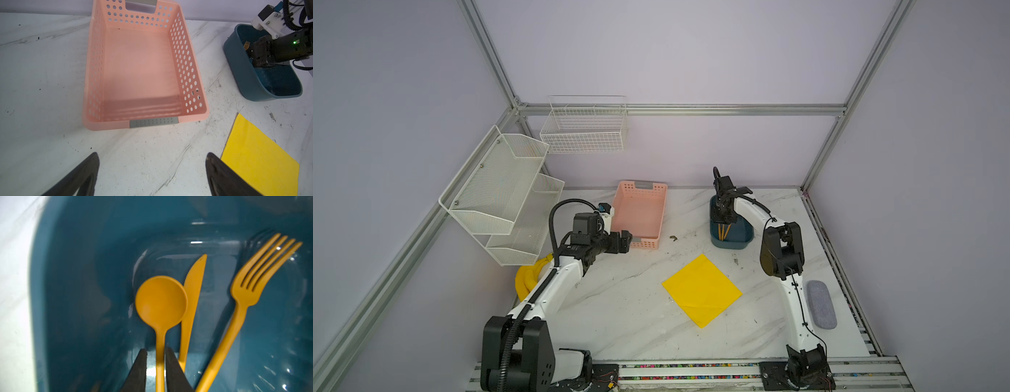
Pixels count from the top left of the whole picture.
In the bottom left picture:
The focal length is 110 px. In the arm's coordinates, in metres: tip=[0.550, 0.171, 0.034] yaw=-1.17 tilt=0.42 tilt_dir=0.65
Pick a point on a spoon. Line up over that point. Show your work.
Spoon: pixel (161, 300)
Going straight down, the gripper lands at: (153, 354)
Offset right in the image: about 0.007 m
Offset up in the image: about 0.045 m
Image right, in the arm's axes = (cos(yaw), sin(yaw)) = (cos(-1.17), sin(-1.17)) = (0.390, -0.921)
Image up, in the arm's axes = (-sin(yaw), cos(yaw)) = (0.921, 0.390)
Move = offset right * image right + offset up * image up = 0.007 * (0.390, -0.921) + 0.045 * (0.921, 0.390) = (0.044, 0.011) m
Goal = tip + move = (0.550, 0.171) + (0.044, 0.011) = (0.594, 0.182) m
Length of the move = sqrt(0.044^2 + 0.011^2) = 0.045 m
Lined up before moving (within 0.02 m)? 0.045 >= 0.02, so no
